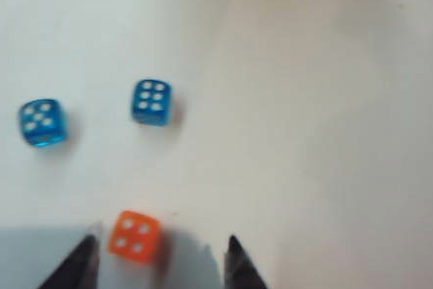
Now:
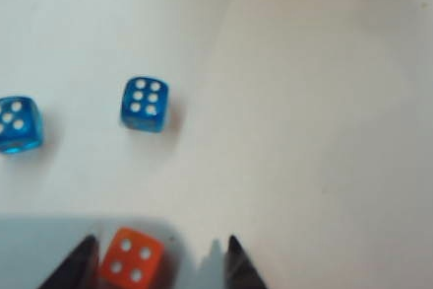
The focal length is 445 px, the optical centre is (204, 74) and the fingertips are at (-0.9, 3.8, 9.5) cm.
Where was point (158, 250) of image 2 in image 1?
[156, 226]
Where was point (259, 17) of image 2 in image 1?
[251, 25]
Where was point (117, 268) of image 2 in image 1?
[121, 243]
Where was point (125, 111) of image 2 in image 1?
[134, 109]
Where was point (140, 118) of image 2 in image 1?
[147, 114]
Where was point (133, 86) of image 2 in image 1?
[140, 87]
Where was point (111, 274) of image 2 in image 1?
[116, 248]
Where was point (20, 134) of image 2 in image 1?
[48, 130]
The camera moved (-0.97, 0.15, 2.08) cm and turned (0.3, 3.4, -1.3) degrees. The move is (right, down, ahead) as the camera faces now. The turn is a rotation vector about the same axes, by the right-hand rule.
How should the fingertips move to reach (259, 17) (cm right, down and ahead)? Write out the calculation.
Same point in image 1: (251, 25)
Lens distortion: small
Without the rotation = (251, 25) rotated by (-0.3, -3.4, 1.3) degrees = (225, 28)
Disparity in x = 225 - 259 = -34 px
Pixels from centre = 225 - 204 = 21 px
Depth = (focal length * move right - pixels from centre * move ahead) / disparity = (445 * (-0.97) - 21 * 2.08) / (-34) = (-431.65 - 43.68) / (-34) = -475.33 / (-34) = 14.0 cm
Right of the camera = (x - centre x) * depth / focal length = (259 - 204) * 14.0 / 445 = 1.7 cm
Down from the camera = (y - centre y) * depth / focal length = (17 - 74) * 14.0 / 445 = -1.8 cm
Offset = (right, down, depth) - fingertips = (1.7, -1.8, 14.0) - (-0.9, 3.8, 9.5) = (2.6, -5.6, 4.5) cm
Between the fingers? no
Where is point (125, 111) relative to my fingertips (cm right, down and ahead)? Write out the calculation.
Same point in image 1: (134, 109)
Lens distortion: small
Without the rotation = (134, 109) rotated by (-0.3, -3.4, 1.3) degrees = (106, 110)
Disparity in x = 106 - 125 = -19 px
Pixels from centre = 106 - 204 = -98 px
Depth = (focal length * move right - pixels from centre * move ahead) / disparity = (445 * (-0.97) - (-98) * 2.08) / (-19) = (-431.65 - (-203.84)) / (-19) = -227.81 / (-19) = 12.0 cm
Right of the camera = (x - centre x) * depth / focal length = (125 - 204) * 12.0 / 445 = -2.1 cm
Down from the camera = (y - centre y) * depth / focal length = (111 - 74) * 12.0 / 445 = 1.0 cm
Offset = (right, down, depth) - fingertips = (-2.1, 1.0, 12.0) - (-0.9, 3.8, 9.5) = (-1.2, -2.8, 2.5) cm
Between the fingers? no
